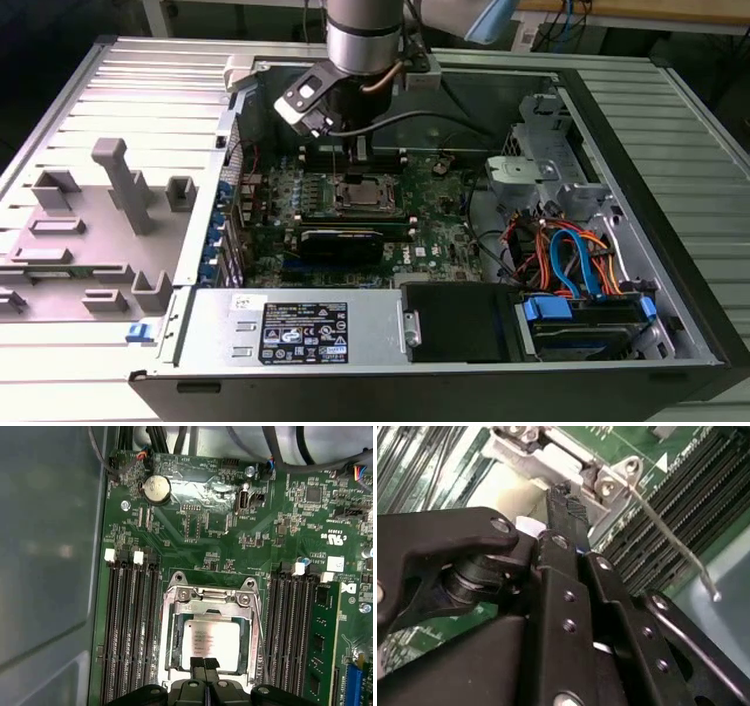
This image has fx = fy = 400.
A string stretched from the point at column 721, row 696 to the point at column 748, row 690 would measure 0.007 m.
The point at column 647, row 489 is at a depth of 0.176 m.
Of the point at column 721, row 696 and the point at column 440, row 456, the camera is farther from the point at column 440, row 456.
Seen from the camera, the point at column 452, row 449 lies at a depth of 0.158 m.
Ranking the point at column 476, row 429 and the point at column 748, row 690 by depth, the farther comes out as the point at column 476, row 429.
